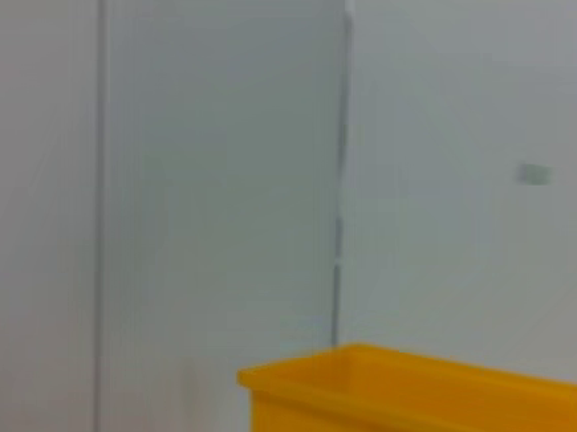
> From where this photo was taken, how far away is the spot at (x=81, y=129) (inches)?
Estimated at 20.8 inches.
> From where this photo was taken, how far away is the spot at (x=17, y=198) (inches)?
Estimated at 19.0 inches.
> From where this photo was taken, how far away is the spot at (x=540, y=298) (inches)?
Estimated at 32.8 inches.
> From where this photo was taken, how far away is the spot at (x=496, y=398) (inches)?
Estimated at 22.5 inches.
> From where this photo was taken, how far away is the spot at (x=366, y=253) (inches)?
Estimated at 35.6 inches.
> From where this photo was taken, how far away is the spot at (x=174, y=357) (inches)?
Estimated at 25.1 inches.
